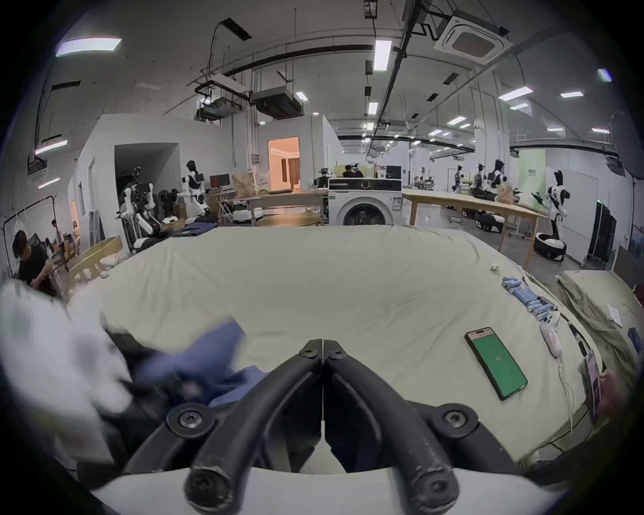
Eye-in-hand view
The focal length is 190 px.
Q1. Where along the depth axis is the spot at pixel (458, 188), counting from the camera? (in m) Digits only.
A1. 4.865

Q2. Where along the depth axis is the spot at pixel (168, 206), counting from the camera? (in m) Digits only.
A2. 3.476

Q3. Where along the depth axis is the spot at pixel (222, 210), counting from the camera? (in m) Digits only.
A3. 4.283

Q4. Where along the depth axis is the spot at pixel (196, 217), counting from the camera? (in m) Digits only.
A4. 3.354

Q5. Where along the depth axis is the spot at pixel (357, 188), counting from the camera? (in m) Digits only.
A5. 1.388

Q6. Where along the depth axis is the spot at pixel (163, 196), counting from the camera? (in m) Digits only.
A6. 3.483

